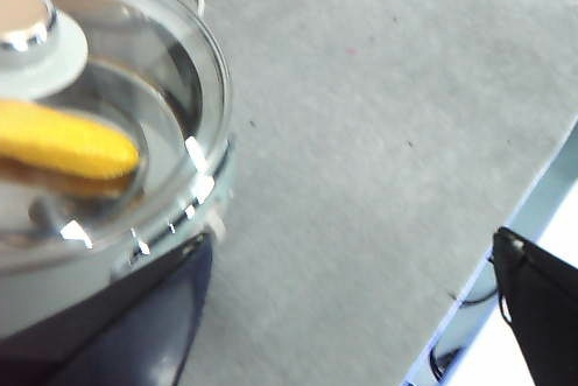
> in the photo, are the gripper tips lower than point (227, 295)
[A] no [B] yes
[A]
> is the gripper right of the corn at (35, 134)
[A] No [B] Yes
[B]
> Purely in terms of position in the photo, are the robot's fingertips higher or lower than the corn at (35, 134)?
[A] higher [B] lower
[B]
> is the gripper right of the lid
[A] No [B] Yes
[B]
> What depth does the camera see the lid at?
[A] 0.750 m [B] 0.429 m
[B]
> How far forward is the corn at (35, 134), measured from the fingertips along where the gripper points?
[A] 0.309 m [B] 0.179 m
[B]
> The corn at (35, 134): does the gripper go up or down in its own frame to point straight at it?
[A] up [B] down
[B]
